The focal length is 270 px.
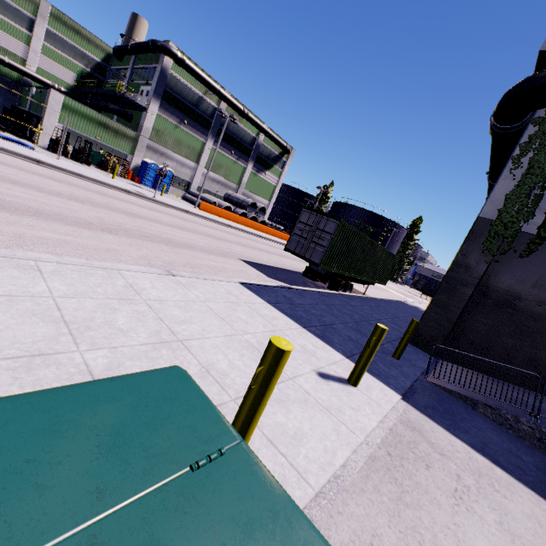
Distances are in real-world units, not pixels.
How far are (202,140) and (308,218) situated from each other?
96.4 feet

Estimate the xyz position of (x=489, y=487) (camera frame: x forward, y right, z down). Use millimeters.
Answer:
(3734, 2958, 2935)

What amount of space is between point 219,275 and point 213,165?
3382 cm

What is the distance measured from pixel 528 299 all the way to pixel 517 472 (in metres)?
6.26

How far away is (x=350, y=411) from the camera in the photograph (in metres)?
4.02

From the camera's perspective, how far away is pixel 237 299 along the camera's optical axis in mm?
6695

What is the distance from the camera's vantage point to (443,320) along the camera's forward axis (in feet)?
30.9

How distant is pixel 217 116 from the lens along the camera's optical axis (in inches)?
1409

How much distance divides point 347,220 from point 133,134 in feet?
144

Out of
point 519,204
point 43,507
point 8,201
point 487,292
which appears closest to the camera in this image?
point 43,507

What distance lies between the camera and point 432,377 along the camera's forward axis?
7293mm

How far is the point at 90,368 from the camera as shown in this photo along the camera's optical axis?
2.78 m

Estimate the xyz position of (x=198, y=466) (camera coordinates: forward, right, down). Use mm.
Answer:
(1106, -303, 783)

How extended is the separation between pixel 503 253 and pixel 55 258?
1162cm

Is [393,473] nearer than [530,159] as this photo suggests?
Yes

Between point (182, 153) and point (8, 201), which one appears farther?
point (182, 153)

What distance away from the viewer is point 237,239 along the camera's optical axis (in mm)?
20938

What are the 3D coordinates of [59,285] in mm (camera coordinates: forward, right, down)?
(4020, -3147, 182)

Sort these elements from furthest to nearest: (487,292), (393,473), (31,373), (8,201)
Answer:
(487,292)
(8,201)
(393,473)
(31,373)

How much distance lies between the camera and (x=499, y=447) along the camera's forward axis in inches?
198

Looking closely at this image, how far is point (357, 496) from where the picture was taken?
2.70 m

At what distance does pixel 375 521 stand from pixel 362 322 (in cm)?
781
